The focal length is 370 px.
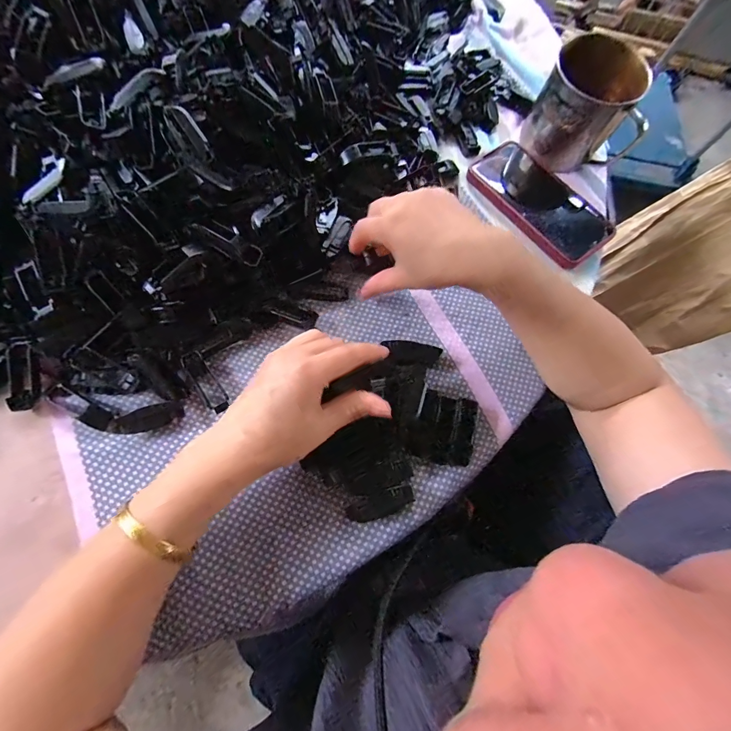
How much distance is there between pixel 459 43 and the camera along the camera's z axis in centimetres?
48.8

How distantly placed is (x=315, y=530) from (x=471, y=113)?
0.474m

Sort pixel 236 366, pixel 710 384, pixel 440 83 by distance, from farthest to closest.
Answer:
pixel 710 384, pixel 440 83, pixel 236 366

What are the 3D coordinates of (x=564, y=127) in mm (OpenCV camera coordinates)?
(208, -248, 386)

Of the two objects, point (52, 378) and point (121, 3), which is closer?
point (52, 378)

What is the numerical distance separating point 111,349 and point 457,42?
55.8 centimetres

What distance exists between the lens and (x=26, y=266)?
278 mm

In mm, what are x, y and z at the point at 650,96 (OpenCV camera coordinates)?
(1232, -1162, 1601)

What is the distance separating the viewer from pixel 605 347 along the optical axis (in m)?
0.298

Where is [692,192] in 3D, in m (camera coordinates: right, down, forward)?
(0.709, -0.376, 0.803)

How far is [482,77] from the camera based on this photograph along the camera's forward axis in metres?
0.437

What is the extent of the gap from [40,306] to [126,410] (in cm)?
9.7

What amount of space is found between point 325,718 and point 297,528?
0.362 ft

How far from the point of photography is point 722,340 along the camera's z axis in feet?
4.596

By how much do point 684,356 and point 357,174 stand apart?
1.556 meters

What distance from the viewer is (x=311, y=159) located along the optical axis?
1.104ft

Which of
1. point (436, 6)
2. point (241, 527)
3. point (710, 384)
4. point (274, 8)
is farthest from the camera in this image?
point (710, 384)

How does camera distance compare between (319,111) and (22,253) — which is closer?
(22,253)

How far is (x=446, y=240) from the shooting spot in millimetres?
266

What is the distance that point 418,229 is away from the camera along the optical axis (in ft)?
0.889

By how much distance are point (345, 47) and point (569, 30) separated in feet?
8.263

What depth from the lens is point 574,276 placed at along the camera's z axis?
14.92 inches
